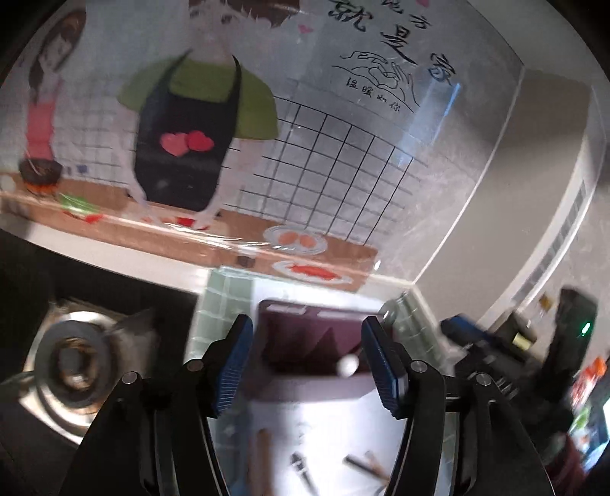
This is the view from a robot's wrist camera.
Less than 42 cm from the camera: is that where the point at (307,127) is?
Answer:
yes
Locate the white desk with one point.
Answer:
(324,412)
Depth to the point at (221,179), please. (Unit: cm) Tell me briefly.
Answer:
Depth: 33.2 cm.
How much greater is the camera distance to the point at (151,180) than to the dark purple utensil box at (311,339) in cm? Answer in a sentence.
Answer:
It's 4.5 cm deeper.
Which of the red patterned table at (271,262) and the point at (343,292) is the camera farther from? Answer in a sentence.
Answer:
I can't find the red patterned table in this picture.
